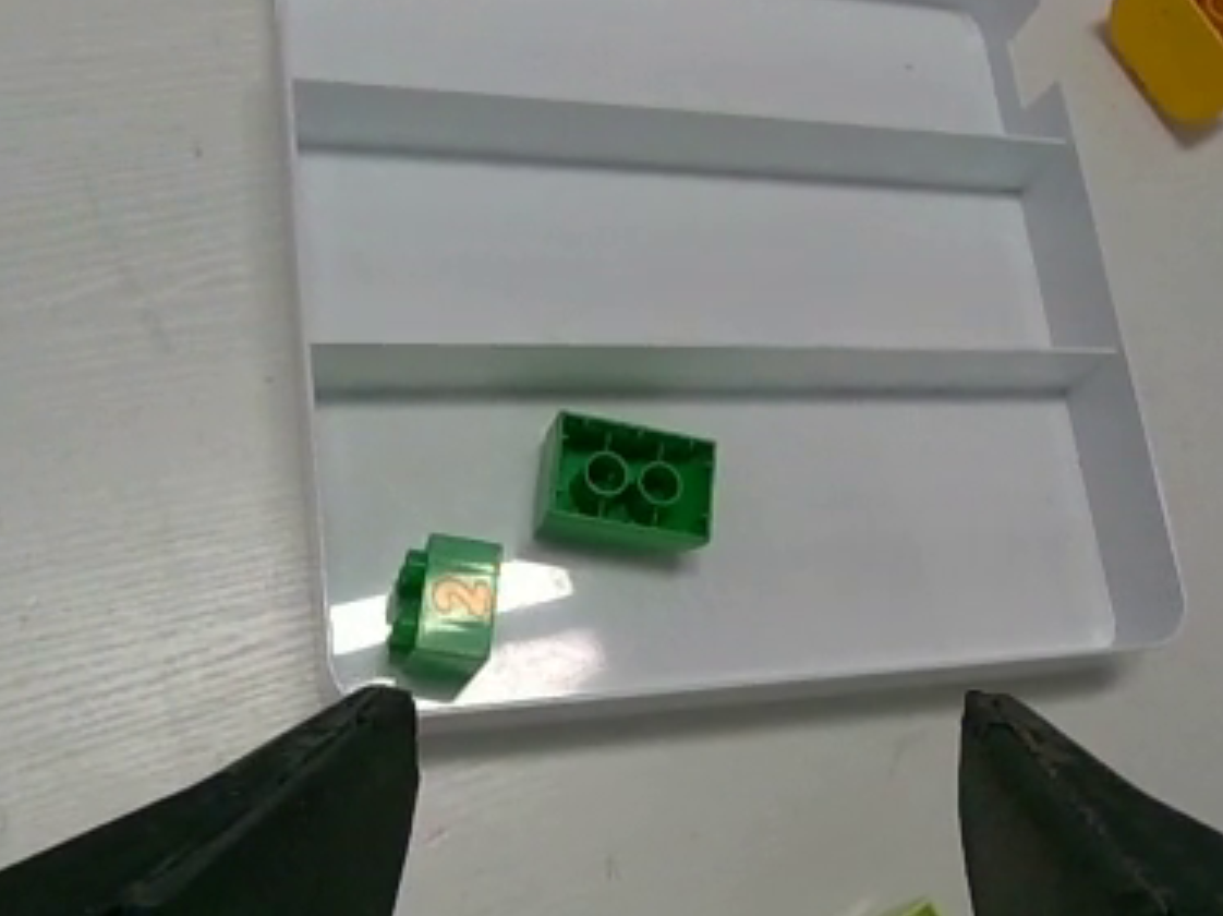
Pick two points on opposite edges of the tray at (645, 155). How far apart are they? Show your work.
Actual size ≈ 26.4 cm
Opposite edges: (299, 288), (1092, 231)
Size in pixels = sqrt((1092 - 299)^2 + (288 - 231)^2) = 795 px
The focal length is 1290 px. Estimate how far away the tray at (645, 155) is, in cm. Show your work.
Distance from the camera = focal length * actual size / size in pixels = 1290 * 26.4 / 795 = 42.8 cm
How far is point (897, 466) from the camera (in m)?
0.425
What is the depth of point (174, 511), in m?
0.345
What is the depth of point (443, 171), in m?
0.397
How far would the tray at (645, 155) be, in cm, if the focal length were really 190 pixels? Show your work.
Distance from the camera = focal length * actual size / size in pixels = 190 * 26.4 / 795 = 6.3 cm
